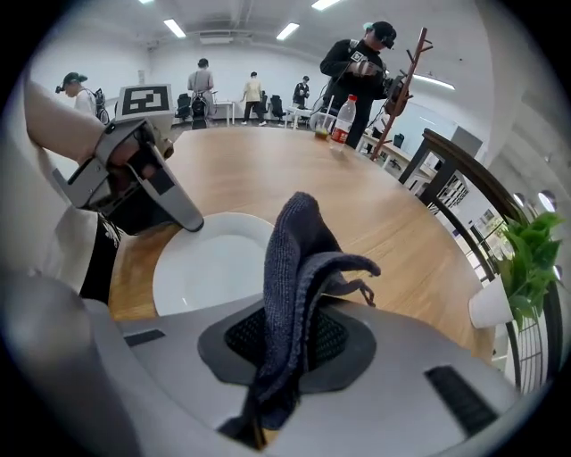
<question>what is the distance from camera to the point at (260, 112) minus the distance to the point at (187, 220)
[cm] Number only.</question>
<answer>361.6</answer>
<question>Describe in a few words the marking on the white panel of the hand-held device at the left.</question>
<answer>Black-and-white square fiducial marker</answer>
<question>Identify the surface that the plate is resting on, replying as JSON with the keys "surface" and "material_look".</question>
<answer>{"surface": "table", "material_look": "light brown wood"}</answer>
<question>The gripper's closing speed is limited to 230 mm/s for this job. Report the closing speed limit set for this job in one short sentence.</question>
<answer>The closing speed limit is 230 mm/s.</answer>
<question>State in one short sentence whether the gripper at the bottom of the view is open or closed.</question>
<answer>The gripper appears closed on a dark blue cloth.</answer>
